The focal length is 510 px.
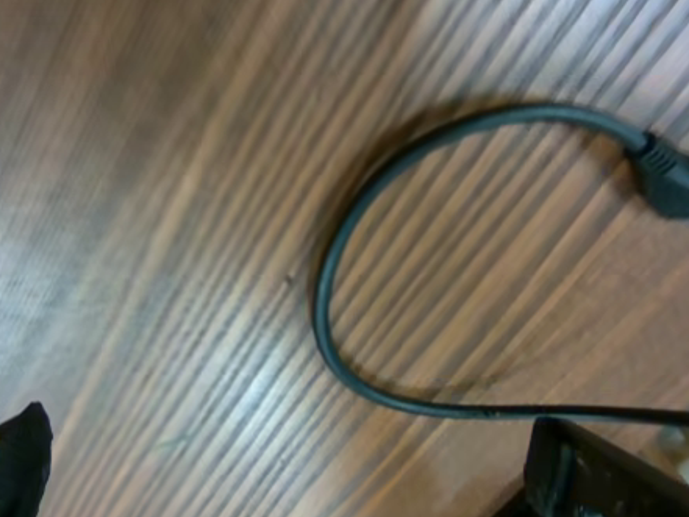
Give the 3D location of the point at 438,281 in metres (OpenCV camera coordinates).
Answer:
(0.031, 0.008, 0.174)

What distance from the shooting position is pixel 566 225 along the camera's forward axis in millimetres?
179

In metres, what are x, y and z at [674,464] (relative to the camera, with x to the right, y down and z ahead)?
(0.186, 0.117, 0.305)

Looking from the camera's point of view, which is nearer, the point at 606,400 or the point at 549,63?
the point at 549,63

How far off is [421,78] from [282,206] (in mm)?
50

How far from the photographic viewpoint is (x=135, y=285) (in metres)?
0.137

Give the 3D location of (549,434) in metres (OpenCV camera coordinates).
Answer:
(0.037, 0.032, 0.096)

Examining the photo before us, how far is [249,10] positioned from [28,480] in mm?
104

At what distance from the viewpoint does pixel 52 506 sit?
0.172 metres

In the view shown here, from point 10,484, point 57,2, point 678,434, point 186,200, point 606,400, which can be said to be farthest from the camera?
point 678,434

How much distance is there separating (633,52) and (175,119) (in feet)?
0.422

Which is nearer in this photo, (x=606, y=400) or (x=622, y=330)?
(x=622, y=330)

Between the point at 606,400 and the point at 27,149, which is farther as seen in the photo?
the point at 606,400

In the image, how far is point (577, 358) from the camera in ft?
0.732

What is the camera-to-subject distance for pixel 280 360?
169 mm

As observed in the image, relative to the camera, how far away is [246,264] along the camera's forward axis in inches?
5.73

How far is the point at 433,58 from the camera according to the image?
0.132 metres

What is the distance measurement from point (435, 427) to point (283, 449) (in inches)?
2.59

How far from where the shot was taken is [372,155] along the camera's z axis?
140 millimetres

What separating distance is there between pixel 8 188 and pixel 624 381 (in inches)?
10.11

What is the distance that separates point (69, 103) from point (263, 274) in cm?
6.8

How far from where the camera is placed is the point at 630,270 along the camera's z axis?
0.665 feet

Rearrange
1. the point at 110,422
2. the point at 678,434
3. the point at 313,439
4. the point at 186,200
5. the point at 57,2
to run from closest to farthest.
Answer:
1. the point at 57,2
2. the point at 186,200
3. the point at 110,422
4. the point at 313,439
5. the point at 678,434
